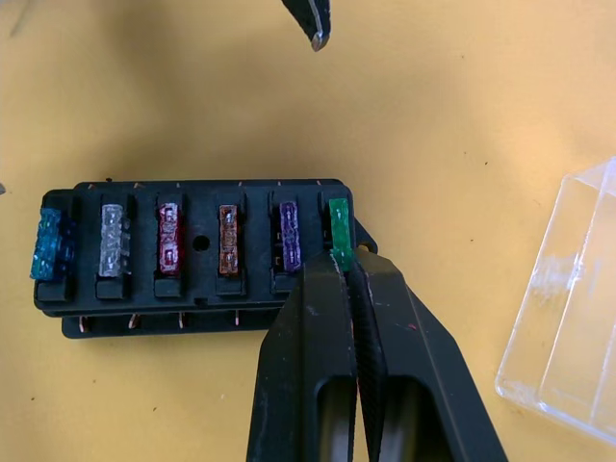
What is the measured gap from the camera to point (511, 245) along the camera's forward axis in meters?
0.14

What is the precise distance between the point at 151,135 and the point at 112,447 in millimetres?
106

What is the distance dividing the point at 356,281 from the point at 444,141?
8.9 centimetres

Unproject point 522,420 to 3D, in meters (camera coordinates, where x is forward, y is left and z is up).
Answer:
(0.125, -0.071, -0.063)

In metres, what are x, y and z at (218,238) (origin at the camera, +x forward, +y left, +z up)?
(0.109, 0.026, -0.002)

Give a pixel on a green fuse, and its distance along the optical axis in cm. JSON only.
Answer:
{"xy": [340, 235], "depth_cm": 10.8}

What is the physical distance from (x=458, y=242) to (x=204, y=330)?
0.308 feet

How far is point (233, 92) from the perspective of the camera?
0.480ft

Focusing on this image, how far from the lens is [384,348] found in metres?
0.06

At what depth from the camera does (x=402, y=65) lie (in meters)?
0.15

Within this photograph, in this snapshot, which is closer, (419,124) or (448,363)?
(448,363)

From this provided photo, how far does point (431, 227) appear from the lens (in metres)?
0.14

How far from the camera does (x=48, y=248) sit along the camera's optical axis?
0.10m

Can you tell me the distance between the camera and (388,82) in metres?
0.15

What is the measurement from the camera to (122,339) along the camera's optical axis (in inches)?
4.90

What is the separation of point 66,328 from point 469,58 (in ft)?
0.58

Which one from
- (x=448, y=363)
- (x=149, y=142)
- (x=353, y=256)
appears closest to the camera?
(x=448, y=363)
